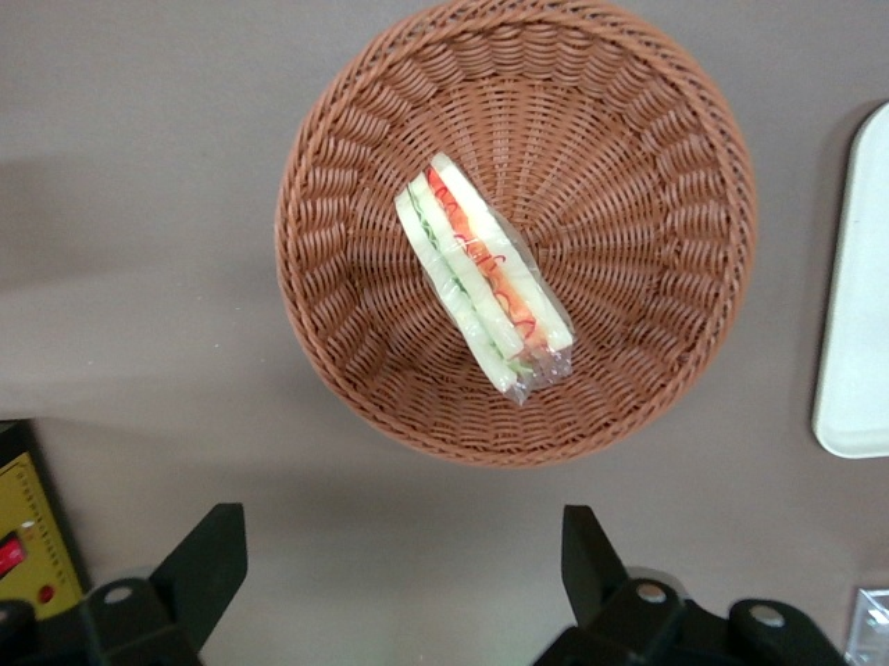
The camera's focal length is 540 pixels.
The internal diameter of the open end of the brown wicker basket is 27.3 cm.
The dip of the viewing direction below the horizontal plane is 71 degrees.
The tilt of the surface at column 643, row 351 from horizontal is 60 degrees.
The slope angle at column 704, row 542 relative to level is 0 degrees.
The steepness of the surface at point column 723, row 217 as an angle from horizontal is 67 degrees.
